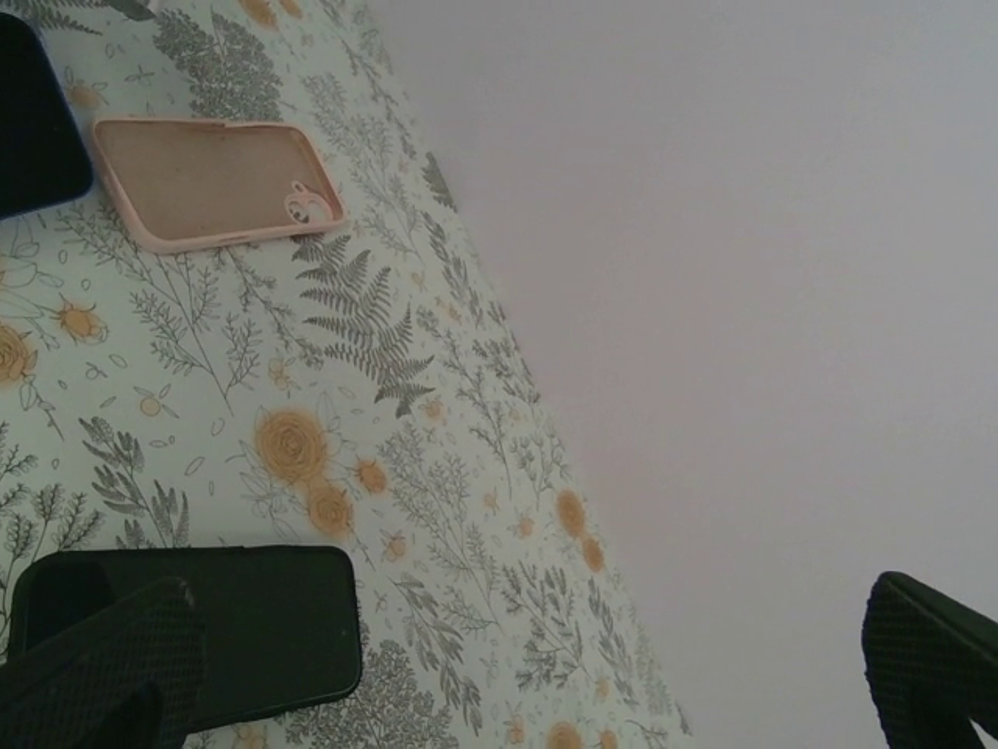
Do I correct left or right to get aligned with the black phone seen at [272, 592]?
left
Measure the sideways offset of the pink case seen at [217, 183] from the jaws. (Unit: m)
0.19 to the left
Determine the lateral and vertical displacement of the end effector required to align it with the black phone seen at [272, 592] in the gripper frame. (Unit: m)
0.13 to the left and 0.16 down
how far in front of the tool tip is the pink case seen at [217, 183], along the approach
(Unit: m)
0.33
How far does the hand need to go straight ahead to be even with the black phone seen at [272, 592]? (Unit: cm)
17
